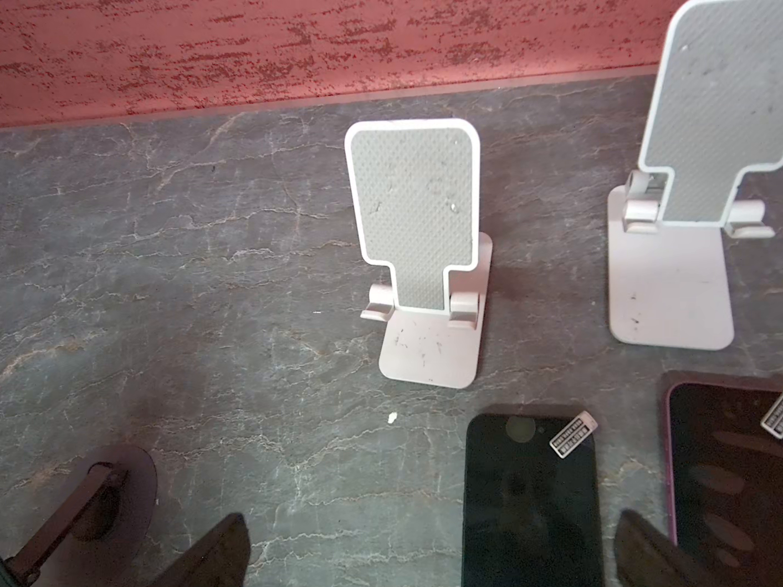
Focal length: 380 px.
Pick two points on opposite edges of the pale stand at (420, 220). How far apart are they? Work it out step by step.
Actual span ≈ 14.5 cm
Edges: (411, 120), (436, 385)
Span in the image = √((436 − 411)² + (385 − 120)²) = 266 px
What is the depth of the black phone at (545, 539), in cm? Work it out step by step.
Actual span ≈ 7.2 cm
Edges: (462, 539), (601, 539)
Span in the image = 601 − 462 = 139 px
Distance = focal length × actual span / span in the image = 380 × 7.2 / 139 = 19.7 cm
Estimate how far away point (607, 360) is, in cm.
23.3
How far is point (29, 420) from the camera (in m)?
0.301
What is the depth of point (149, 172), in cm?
39.0
